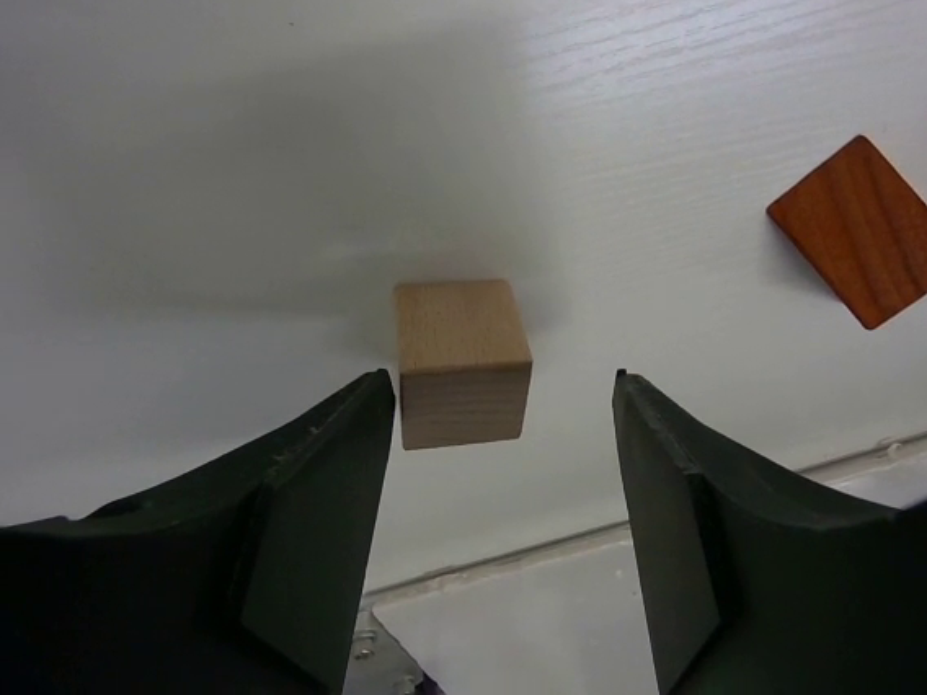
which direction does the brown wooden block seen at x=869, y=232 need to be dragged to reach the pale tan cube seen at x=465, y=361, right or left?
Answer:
left
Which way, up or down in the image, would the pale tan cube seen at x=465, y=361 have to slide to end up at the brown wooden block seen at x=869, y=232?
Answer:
up
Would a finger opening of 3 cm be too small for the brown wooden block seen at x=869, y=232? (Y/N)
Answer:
Y
